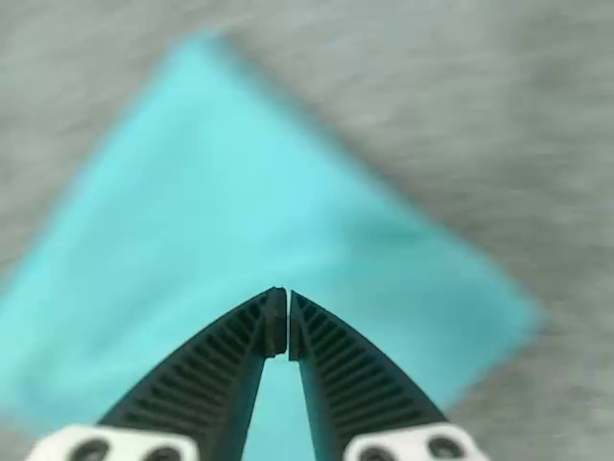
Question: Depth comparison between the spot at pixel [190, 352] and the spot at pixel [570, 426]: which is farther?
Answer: the spot at pixel [570, 426]

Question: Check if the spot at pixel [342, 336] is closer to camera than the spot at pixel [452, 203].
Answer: yes

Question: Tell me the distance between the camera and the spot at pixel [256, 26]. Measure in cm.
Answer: 17 centimeters

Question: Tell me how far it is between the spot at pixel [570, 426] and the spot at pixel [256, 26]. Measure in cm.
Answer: 23 centimeters

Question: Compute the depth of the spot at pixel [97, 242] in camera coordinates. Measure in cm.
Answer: 18 centimeters

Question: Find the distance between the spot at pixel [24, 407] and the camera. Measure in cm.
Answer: 19 centimeters

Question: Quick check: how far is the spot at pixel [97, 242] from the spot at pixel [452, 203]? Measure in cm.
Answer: 15 centimeters

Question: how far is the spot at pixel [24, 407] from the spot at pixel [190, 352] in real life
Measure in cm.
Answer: 14 centimeters

